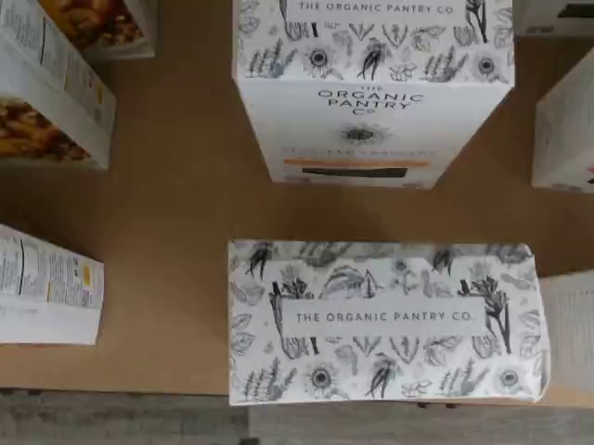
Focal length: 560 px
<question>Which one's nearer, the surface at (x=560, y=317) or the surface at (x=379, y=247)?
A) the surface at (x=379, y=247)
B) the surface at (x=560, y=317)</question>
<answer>A</answer>
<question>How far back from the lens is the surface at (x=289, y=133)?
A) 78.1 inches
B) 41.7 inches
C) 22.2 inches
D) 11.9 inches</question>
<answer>D</answer>
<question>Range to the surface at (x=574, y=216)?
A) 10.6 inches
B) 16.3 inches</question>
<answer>B</answer>
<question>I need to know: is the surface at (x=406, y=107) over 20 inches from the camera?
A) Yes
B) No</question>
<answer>B</answer>
